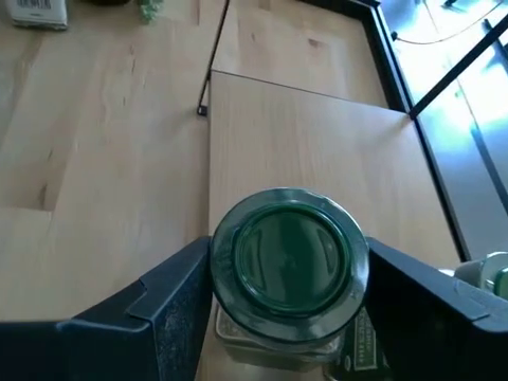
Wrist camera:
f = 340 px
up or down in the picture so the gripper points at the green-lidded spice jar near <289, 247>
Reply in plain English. In the camera picture, the jaws need to travel toward the green-lidded spice jar near <289, 247> by going up.
